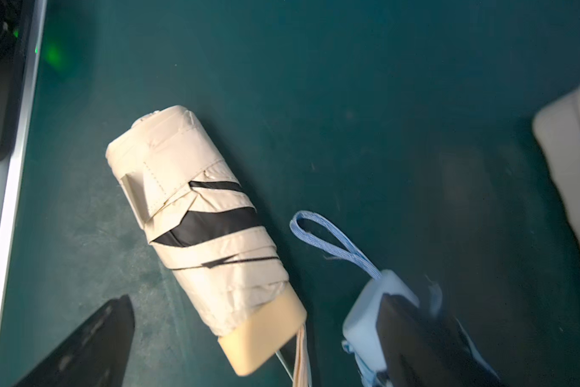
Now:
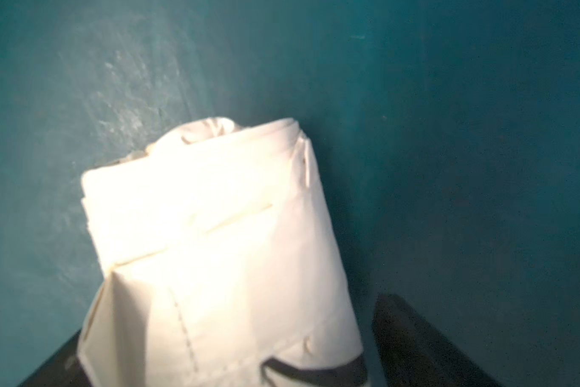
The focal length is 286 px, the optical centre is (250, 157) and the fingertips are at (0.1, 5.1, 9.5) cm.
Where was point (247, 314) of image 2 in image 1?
[179, 168]
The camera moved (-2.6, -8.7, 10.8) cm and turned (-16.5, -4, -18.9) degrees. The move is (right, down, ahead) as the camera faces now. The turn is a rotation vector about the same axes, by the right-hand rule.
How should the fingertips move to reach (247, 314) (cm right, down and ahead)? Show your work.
Match in image 1: (179, 168)
Lens distortion: small
With the camera's turn undone = (179, 168) rotated by (16.5, 4, 18.9) degrees = (211, 65)
Parallax in y = 65 - 314 = -249 px
Pixels from centre = 65 - 157 = -92 px
Depth = (focal length × move down - pixels from centre × move ahead) / parallax = (286 × (-8.7) - (-92) × 10.8) / (-249) = (-2488.2 - (-993.6)) / (-249) = -1494.6 / (-249) = 6.0 cm
Right of the camera ≈ -0.1 cm
Down from the camera ≈ 3.1 cm
Offset = (right, down, depth) - fingertips = (-0.1, 3.1, 6.0) - (0.1, 5.1, 9.5) = (-0.2, -2.0, -3.5) cm
Between the fingers? no
